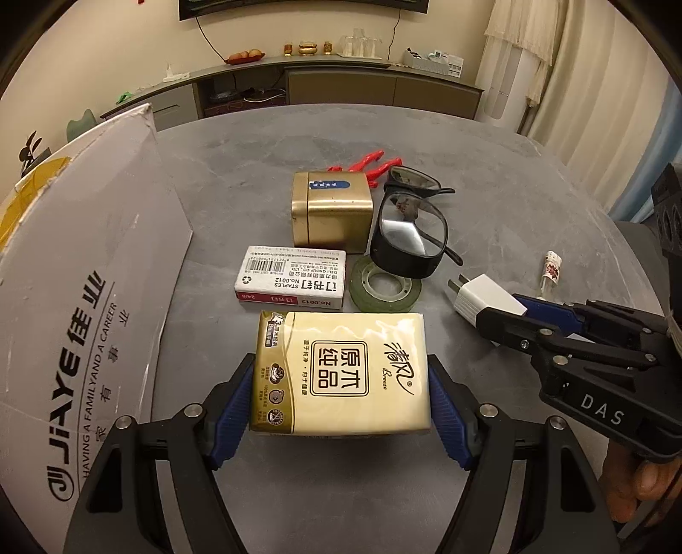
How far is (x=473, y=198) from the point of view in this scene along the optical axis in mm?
248

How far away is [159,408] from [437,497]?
169mm

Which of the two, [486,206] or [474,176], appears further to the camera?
[474,176]

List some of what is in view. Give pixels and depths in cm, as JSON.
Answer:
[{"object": "green tape roll", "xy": [386, 288], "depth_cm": 16.7}, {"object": "gold tin", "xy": [330, 209], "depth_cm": 15.2}, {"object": "charger", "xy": [484, 298], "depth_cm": 14.4}]

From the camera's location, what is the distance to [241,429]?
0.081 metres

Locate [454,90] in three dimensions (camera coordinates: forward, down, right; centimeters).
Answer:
(110.7, -116.3, 66.8)

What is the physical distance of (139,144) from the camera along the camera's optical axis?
0.099m

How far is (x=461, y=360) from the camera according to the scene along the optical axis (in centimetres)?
14.9

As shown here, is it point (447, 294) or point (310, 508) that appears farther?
point (447, 294)

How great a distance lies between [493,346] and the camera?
155mm

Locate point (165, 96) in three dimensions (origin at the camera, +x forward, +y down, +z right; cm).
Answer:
(84.8, -100.6, -92.0)

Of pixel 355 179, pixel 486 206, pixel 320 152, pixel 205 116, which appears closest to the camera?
pixel 355 179

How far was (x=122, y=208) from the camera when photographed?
0.095 meters

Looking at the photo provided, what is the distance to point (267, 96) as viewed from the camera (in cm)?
111.2

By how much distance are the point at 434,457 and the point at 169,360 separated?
16.8 cm

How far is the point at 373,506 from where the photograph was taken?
100 mm

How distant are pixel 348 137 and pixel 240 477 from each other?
37.0cm

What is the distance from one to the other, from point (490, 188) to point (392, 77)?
1.259 meters
